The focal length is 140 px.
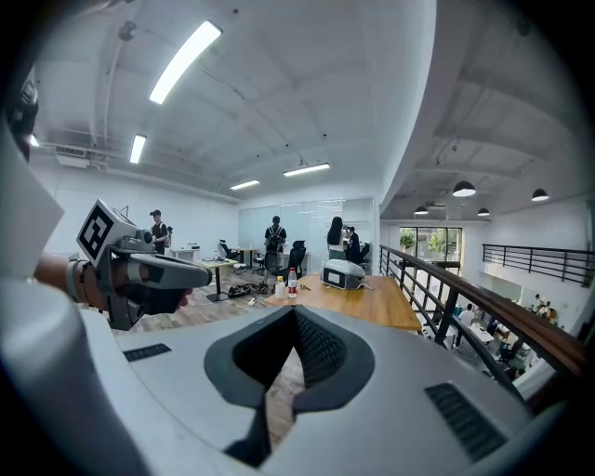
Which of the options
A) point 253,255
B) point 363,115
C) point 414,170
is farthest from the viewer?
point 253,255

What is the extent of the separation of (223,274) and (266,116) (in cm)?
435.8

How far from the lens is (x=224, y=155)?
377.3cm

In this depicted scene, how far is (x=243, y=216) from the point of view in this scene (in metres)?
5.80

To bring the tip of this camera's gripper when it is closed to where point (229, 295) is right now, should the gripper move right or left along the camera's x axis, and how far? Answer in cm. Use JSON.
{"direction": "left", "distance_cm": 132.4}

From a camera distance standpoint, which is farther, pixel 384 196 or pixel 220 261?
pixel 384 196

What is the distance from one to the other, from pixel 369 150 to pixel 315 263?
3.73 metres

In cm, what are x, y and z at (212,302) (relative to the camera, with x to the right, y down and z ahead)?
(-155.3, 123.3, 221.6)

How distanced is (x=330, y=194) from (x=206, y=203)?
4.51 meters

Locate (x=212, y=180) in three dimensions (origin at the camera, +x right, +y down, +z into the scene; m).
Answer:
(-3.068, -2.013, 4.469)

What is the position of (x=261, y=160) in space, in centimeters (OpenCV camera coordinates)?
(-114.4, -248.3, 420.0)

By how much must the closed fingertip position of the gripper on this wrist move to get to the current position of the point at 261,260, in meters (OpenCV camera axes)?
(-1.087, 0.727, 4.171)

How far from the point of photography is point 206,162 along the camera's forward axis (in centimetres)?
400.5

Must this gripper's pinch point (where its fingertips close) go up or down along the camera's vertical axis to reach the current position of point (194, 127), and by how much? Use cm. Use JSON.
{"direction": "up", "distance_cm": 264.2}

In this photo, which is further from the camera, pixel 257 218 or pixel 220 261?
pixel 257 218

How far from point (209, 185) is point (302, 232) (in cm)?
380.7

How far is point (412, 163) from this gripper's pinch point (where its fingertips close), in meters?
2.13

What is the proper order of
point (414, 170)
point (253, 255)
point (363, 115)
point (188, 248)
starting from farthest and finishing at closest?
point (253, 255) > point (188, 248) > point (414, 170) > point (363, 115)

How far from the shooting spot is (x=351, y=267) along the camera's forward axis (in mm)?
1152

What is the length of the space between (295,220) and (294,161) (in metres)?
1.98

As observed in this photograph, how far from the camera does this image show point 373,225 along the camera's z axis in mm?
3759

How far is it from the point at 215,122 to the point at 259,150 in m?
1.49

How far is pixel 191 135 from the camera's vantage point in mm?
2611

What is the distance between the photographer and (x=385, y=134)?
1.93 m

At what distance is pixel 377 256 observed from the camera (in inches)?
143.57

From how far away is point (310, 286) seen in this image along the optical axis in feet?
4.14

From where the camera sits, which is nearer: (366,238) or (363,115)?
(363,115)
